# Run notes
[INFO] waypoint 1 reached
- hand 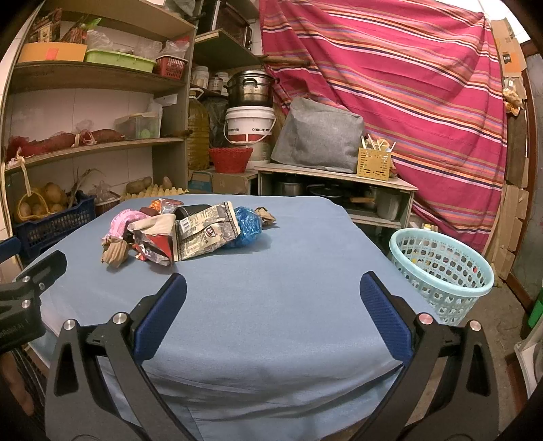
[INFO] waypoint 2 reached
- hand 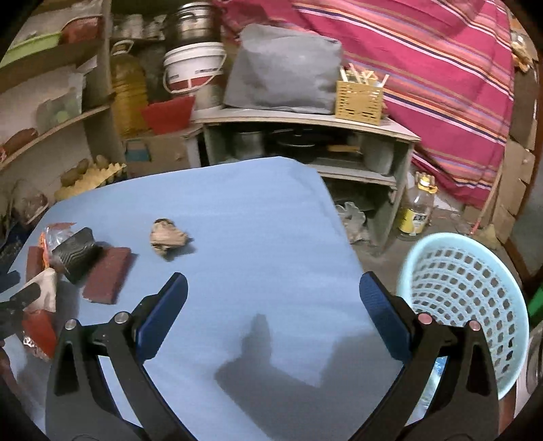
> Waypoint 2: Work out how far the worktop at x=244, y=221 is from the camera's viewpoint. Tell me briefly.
Approximately 29.4 centimetres.
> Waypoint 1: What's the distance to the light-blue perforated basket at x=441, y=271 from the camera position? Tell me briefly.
The light-blue perforated basket at x=441, y=271 sits about 38.3 centimetres away.
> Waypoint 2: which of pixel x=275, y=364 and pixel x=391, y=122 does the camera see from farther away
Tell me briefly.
It would be pixel x=391, y=122.
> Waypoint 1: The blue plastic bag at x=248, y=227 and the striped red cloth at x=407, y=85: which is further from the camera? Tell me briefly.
The striped red cloth is the more distant one.
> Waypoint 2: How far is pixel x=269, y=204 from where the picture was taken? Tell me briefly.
Close to 32.5 centimetres.
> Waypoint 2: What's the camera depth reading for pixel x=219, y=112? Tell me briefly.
77.1 centimetres or so.
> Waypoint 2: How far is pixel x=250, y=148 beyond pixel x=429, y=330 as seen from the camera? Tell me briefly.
About 76.6 centimetres further away.
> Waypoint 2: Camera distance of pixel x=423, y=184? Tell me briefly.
Estimated at 80.4 centimetres.
